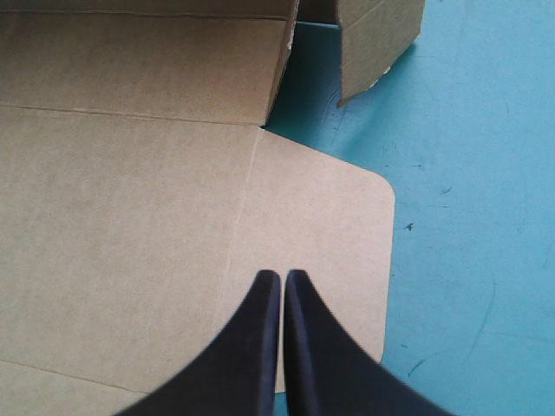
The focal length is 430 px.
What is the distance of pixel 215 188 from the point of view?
292 mm

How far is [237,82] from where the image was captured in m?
0.324

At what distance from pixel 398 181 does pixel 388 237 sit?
3.8 centimetres

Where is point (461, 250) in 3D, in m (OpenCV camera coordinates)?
(0.110, 0.037, 0.256)

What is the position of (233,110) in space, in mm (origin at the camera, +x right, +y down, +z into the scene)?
(-31, -57, 315)

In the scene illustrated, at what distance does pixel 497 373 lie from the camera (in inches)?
9.06

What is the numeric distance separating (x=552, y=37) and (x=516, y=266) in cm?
16.9

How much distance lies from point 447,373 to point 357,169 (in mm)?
129

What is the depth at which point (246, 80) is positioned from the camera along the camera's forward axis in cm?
32.4

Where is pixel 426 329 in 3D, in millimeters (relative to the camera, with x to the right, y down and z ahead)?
(84, 80, 243)

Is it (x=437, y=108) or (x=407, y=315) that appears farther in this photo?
(x=437, y=108)

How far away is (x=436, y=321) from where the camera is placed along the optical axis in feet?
0.799

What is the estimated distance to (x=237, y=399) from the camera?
6.3 cm

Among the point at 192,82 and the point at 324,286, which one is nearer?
the point at 324,286

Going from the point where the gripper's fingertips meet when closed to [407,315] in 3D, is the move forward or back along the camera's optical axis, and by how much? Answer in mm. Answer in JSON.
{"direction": "forward", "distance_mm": 125}

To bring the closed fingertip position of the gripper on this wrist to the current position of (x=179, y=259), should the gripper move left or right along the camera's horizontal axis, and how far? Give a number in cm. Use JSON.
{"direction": "left", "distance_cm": 6.3}

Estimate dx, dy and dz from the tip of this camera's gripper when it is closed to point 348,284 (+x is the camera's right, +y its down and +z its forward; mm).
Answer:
(42, 26, 134)

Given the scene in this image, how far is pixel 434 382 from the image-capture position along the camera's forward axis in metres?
0.232

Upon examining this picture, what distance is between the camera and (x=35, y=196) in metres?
0.308

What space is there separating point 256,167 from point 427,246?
4.78 inches

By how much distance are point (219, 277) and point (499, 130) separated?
20.5 cm

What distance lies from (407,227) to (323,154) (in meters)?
0.073

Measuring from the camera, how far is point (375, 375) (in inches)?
2.81

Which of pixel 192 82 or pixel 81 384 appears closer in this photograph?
pixel 81 384

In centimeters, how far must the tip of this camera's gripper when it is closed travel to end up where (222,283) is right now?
15.1
